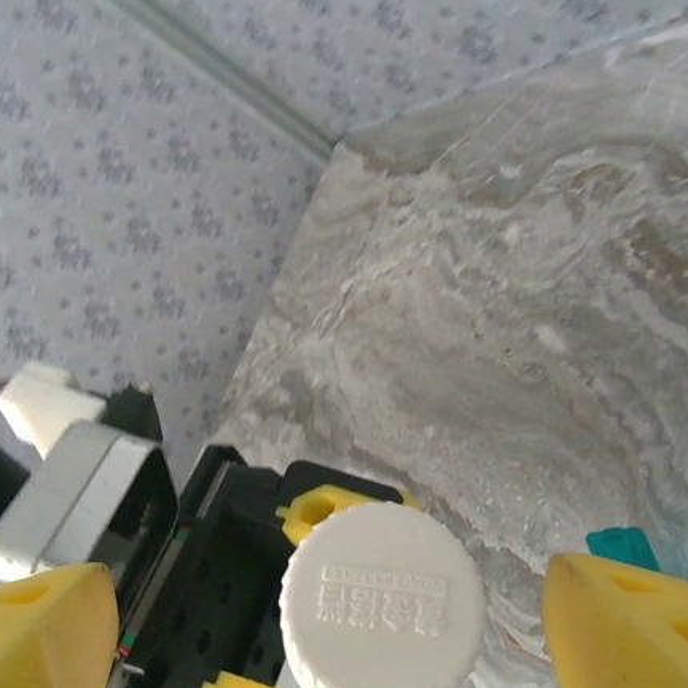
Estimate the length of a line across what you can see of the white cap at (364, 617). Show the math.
True size ≈ 4.0 cm
Opposite edges: (281, 617), (483, 617)
Size in the image = 483 − 281 = 202 px
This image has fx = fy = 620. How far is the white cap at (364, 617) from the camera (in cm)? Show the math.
Depth = focal length × true size ÷ size in the image = 620 × 4.0 ÷ 202 = 12.3 cm
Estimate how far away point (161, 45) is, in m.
0.753
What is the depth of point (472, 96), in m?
0.626
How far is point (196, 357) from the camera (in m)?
0.811
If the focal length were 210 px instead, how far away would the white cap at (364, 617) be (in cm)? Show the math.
Depth = focal length × true size ÷ size in the image = 210 × 4.0 ÷ 202 = 4.2 cm
